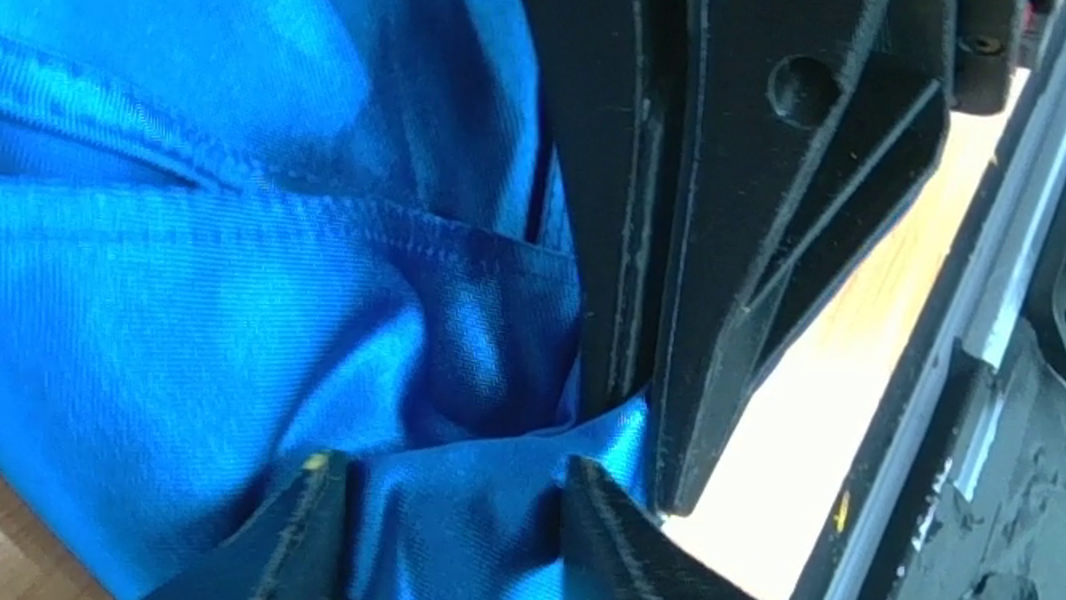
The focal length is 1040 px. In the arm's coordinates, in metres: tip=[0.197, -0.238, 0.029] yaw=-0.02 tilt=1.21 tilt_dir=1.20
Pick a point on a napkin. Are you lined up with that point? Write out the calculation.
Napkin: at (146, 84)
Where the gripper would land if it went straight down: (457, 489)
Gap right in the picture ~ -0.042 m
Gap up in the picture ~ 0.056 m
Picture right, in the arm's axes = (cos(yaw), sin(yaw)) = (cos(-0.02), sin(-0.02)) = (1.000, -0.020)
Picture up, in the arm's axes = (-sin(yaw), cos(yaw)) = (0.020, 1.000)
Move = gap right * picture right + gap up * picture up = -0.042 * (1.000, -0.020) + 0.056 * (0.020, 1.000) = (-0.041, 0.057) m
New position = tip + move = (0.197, -0.238) + (-0.041, 0.057) = (0.156, -0.181) m
Length of the move = sqrt((-0.041)**2 + 0.057**2) = 0.070 m
Lined up (within 0.02 m)? 0.070 >= 0.02, so no
